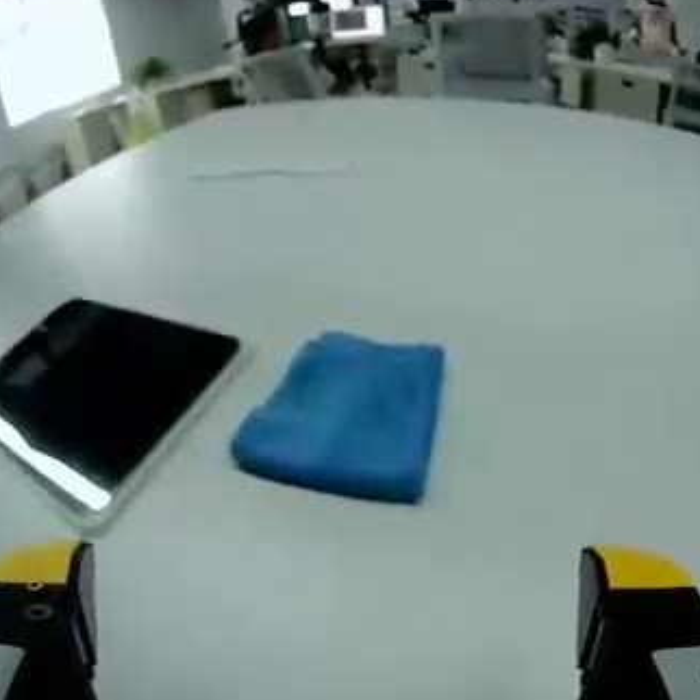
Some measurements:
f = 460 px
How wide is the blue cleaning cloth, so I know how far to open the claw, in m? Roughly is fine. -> 0.09 m
